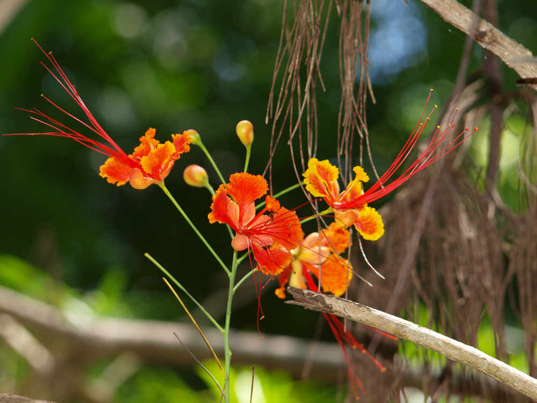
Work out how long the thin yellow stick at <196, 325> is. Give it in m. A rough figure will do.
around 0.05 metres
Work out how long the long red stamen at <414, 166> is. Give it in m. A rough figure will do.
around 0.07 metres
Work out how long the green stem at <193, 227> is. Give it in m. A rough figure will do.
around 0.05 metres
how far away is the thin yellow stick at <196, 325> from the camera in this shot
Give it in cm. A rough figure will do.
About 32 centimetres from the camera.
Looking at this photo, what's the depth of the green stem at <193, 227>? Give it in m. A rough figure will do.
0.32 metres from the camera.
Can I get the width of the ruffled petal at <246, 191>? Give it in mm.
Approximately 21 millimetres.
